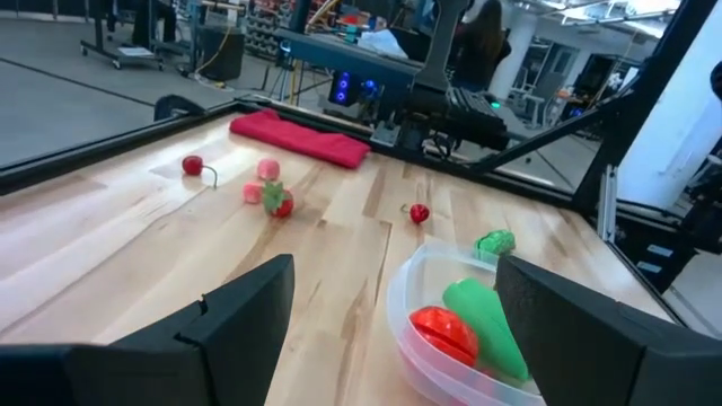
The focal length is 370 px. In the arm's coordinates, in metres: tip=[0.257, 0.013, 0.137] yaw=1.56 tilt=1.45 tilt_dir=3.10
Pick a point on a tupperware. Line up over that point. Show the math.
Tupperware: pixel (452, 384)
Spot straight below the gripper: below the picture
Gap right in the picture ≈ 0.083 m
Gap up in the picture ≈ 0.074 m
Picture right, in the arm's axes = (cos(yaw), sin(yaw)) = (cos(1.56), sin(1.56)) = (0.011, 1.000)
Picture up, in the arm's axes = (-sin(yaw), cos(yaw)) = (-1.000, 0.011)
Move = gap right · picture right + gap up · picture up = 0.083 · (0.011, 1.000) + 0.074 · (-1.000, 0.011) = (-0.073, 0.084) m
Goal = tip + move = (0.257, 0.013) + (-0.073, 0.084) = (0.184, 0.097) m
Distance to move = √((-0.073)² + 0.084²) = 0.111 m
Lined up before the move (within 0.02 m)? 0.111 ≥ 0.02, so no
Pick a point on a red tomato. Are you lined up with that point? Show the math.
Red tomato: pixel (442, 328)
Spot straight below the gripper: below the picture
Gap right in the picture ≈ 0.076 m
Gap up in the picture ≈ 0.106 m
Picture right, in the arm's axes = (cos(yaw), sin(yaw)) = (cos(1.56), sin(1.56)) = (0.011, 1.000)
Picture up, in the arm's axes = (-sin(yaw), cos(yaw)) = (-1.000, 0.011)
Move = gap right · picture right + gap up · picture up = 0.076 · (0.011, 1.000) + 0.106 · (-1.000, 0.011) = (-0.105, 0.077) m
Goal = tip + move = (0.257, 0.013) + (-0.105, 0.077) = (0.152, 0.090) m
Distance to move = √((-0.105)² + 0.077²) = 0.130 m
Lined up (within 0.02 m)? 0.130 ≥ 0.02, so no
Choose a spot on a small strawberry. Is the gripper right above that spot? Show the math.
Small strawberry: pixel (276, 196)
Spot straight below the gripper: below the picture
Gap right in the picture ≈ -0.085 m
Gap up in the picture ≈ 0.319 m
Picture right, in the arm's axes = (cos(yaw), sin(yaw)) = (cos(1.56), sin(1.56)) = (0.011, 1.000)
Picture up, in the arm's axes = (-sin(yaw), cos(yaw)) = (-1.000, 0.011)
Move = gap right · picture right + gap up · picture up = -0.085 · (0.011, 1.000) + 0.319 · (-1.000, 0.011) = (-0.320, -0.081) m
Goal = tip + move = (0.257, 0.013) + (-0.320, -0.081) = (-0.063, -0.068) m
Distance to move = √((-0.320)² + (-0.081)²) = 0.330 m
Lined up (within 0.02 m)? 0.330 ≥ 0.02, so no
